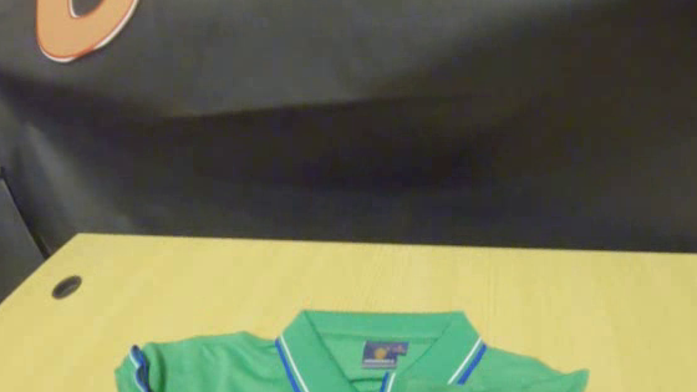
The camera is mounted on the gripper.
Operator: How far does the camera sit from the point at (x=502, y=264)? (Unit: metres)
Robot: 0.393 m
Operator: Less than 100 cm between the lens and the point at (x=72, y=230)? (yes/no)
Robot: yes
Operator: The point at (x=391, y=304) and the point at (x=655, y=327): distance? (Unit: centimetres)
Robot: 26.3 cm
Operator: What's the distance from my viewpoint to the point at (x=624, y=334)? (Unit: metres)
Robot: 0.273 m
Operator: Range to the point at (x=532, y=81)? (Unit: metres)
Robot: 0.337 m
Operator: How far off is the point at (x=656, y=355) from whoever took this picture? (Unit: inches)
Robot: 9.5 in
